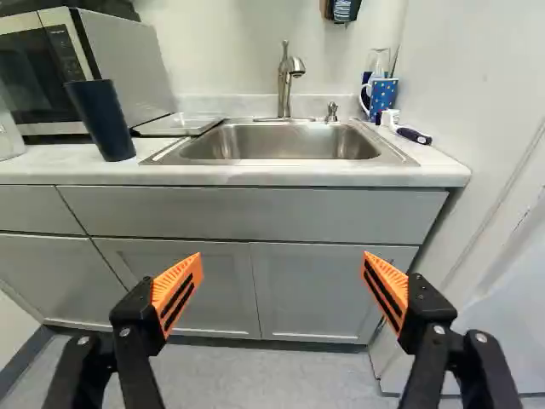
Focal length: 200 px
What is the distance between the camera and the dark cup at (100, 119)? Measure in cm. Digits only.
40.2
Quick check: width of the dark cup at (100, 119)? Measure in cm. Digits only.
7.8
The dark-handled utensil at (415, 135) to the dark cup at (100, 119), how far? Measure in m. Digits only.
0.734
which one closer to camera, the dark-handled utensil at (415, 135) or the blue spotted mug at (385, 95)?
dark-handled utensil
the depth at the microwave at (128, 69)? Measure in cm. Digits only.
59.2
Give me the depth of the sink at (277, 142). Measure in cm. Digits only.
78.6
